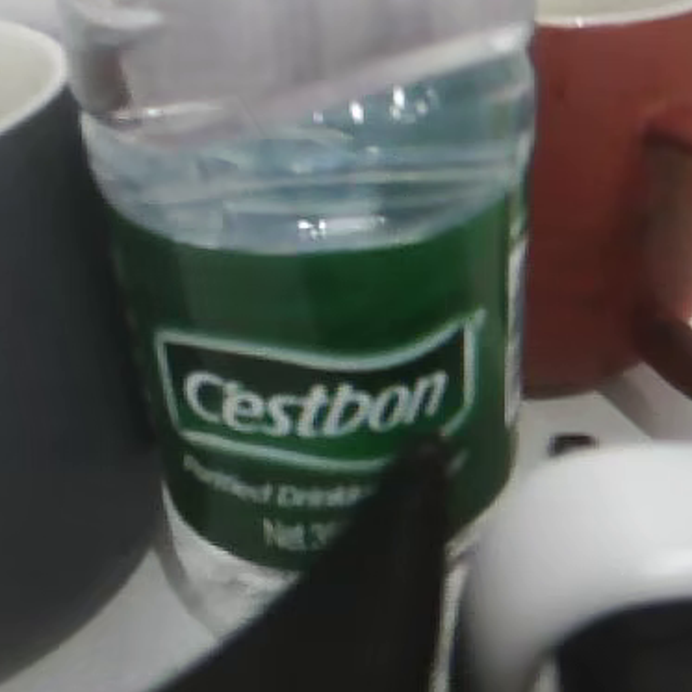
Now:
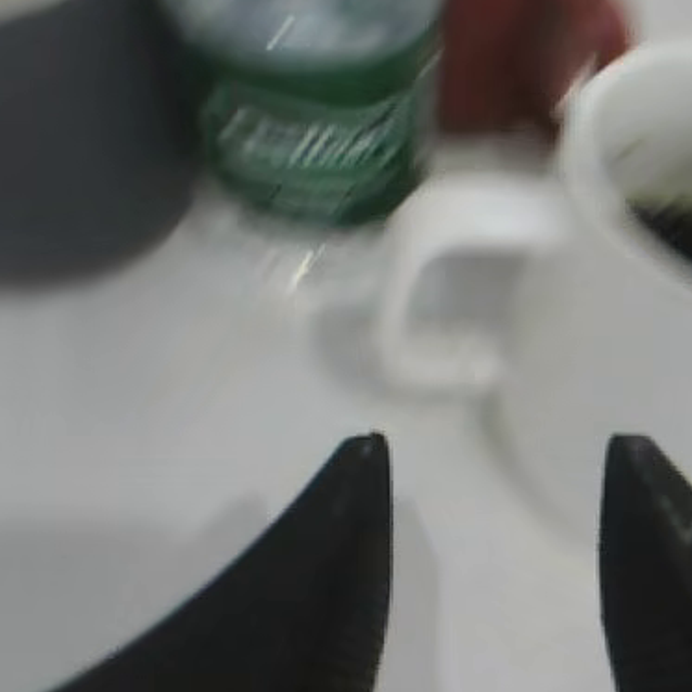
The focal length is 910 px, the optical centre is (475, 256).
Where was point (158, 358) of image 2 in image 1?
out of view
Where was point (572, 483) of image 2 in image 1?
out of view
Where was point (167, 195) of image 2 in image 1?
[113, 492]
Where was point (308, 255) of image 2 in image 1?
hidden
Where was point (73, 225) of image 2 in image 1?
out of view
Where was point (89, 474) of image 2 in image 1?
out of view
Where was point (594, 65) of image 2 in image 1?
out of view
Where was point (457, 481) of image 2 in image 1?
out of view
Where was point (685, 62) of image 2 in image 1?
out of view
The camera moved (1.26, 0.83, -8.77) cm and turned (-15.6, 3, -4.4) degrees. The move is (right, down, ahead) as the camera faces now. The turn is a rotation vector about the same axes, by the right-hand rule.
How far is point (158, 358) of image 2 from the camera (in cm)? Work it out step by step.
Match in image 1: out of view, so can't triangulate
Depth by eye ≈ 22.4 cm
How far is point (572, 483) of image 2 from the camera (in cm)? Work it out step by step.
Match in image 1: out of view, so can't triangulate
Depth by eye ≈ 19.6 cm
